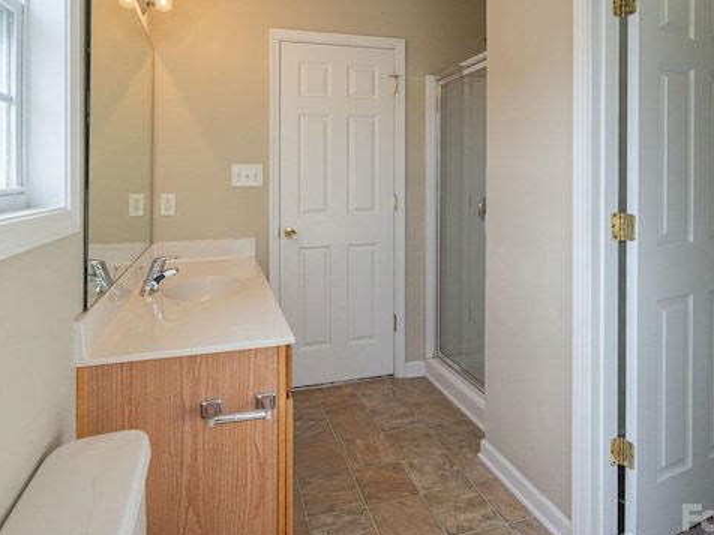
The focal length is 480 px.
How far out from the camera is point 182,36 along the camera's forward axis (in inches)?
102

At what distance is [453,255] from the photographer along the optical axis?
2928 mm

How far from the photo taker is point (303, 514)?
1745 millimetres

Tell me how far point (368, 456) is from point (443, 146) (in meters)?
1.86

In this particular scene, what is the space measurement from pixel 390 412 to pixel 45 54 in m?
2.16

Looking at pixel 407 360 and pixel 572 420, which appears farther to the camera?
pixel 407 360

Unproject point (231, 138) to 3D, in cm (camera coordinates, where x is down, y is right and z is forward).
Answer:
(-72, -70, 270)

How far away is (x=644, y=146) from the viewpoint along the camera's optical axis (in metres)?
1.44

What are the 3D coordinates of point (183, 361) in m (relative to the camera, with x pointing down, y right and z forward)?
(0.24, -0.44, 1.22)

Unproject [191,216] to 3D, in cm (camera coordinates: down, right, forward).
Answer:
(-28, -91, 266)

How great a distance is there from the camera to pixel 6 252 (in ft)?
2.32

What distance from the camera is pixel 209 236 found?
2.69 metres

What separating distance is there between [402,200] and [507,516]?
6.06 feet

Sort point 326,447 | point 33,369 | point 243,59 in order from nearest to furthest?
point 33,369 → point 326,447 → point 243,59

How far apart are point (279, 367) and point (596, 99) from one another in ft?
3.92

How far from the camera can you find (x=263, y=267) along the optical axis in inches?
110

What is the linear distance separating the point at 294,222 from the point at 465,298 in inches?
43.1

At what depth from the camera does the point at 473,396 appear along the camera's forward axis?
252 cm

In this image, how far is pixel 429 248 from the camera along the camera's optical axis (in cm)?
305

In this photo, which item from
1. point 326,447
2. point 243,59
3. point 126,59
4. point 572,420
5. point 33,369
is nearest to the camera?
point 33,369

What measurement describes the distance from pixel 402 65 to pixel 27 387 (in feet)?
8.82

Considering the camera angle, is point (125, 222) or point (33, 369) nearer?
point (33, 369)
